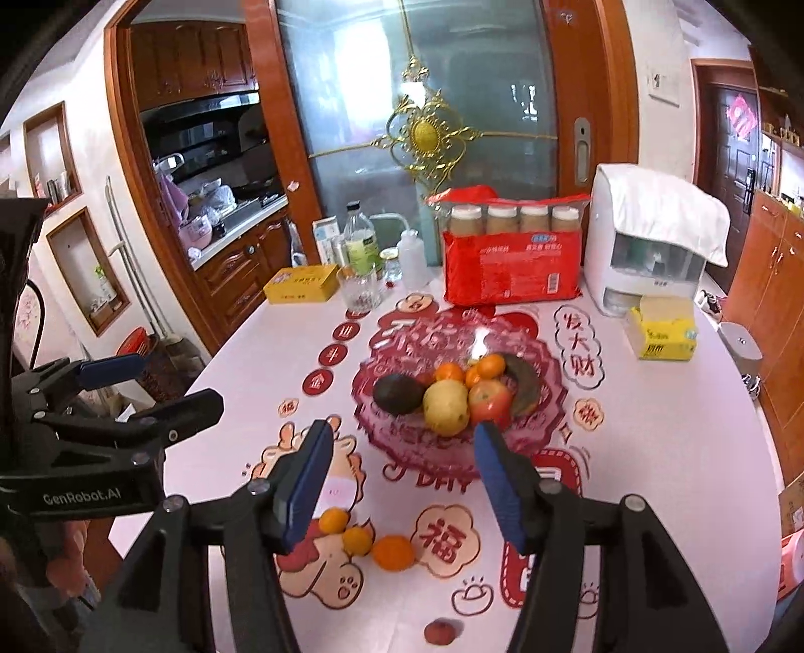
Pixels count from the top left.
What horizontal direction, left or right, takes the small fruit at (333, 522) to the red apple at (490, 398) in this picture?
Right.
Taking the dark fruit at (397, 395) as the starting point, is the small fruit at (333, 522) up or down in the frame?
Down.
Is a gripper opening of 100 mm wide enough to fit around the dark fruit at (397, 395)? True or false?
True.
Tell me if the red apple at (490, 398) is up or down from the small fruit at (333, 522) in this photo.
Up.
